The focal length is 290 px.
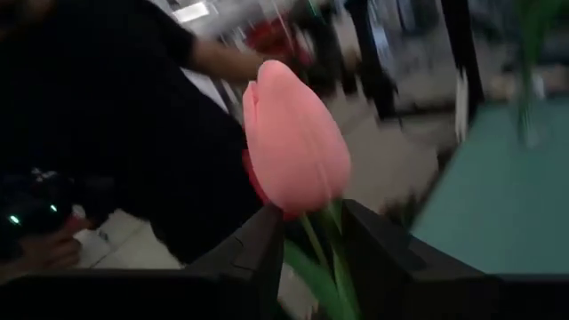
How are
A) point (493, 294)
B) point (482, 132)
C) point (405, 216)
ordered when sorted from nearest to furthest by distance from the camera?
point (493, 294)
point (405, 216)
point (482, 132)

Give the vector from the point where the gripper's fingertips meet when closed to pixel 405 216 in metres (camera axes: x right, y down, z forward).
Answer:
(0.191, 0.075, 0.381)

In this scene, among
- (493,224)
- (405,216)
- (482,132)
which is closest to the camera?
(493,224)

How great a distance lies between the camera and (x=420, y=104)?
0.84 meters

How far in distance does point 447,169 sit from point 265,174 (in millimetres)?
581

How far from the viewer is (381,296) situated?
0.07 m

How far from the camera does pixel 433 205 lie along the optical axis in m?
0.51

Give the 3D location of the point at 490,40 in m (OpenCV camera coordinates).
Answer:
(0.459, -0.273, 0.645)

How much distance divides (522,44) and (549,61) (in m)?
0.17

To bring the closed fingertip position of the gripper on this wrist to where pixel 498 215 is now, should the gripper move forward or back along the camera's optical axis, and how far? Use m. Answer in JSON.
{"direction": "forward", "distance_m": 0.325}

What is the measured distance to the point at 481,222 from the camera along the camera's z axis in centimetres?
43.7

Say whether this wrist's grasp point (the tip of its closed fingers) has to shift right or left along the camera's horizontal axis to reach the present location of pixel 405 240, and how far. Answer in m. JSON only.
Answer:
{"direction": "right", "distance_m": 0.019}

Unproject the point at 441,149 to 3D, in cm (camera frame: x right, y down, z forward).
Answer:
(34.6, -2.6, 64.4)

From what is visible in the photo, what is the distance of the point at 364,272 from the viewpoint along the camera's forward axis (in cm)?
8.3

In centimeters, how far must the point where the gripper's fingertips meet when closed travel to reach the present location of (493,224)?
44.1

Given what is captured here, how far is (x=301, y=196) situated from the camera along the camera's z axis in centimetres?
9.5

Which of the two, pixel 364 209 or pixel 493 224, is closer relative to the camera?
pixel 364 209

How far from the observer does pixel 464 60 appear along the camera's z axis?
2.198 ft

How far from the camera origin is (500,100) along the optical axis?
0.70 m

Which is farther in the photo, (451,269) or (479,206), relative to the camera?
(479,206)

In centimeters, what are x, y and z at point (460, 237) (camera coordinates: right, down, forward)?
(26.2, 11.5, 43.1)

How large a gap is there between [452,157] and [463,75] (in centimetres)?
22.8

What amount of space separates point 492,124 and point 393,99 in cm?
29.9

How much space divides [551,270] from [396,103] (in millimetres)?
634

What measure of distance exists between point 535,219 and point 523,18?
31.3cm

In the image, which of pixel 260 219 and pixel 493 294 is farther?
pixel 260 219

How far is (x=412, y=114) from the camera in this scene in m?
0.85
